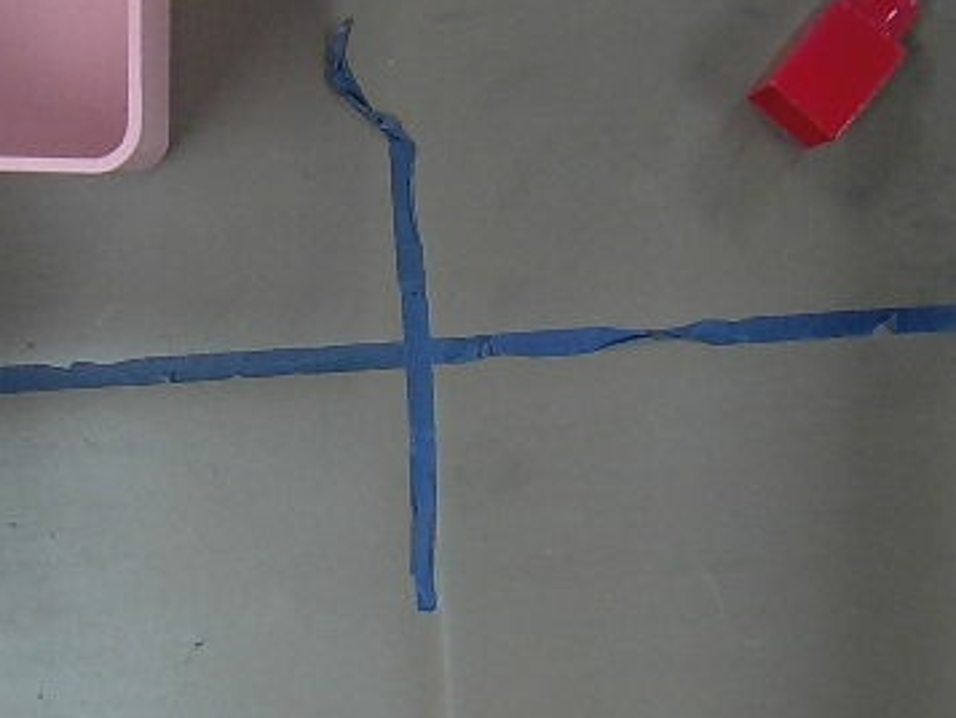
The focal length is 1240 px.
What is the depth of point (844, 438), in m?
0.481
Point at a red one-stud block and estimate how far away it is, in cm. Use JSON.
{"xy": [847, 52], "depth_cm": 42.6}
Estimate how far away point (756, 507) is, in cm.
48.6
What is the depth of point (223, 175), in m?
0.461
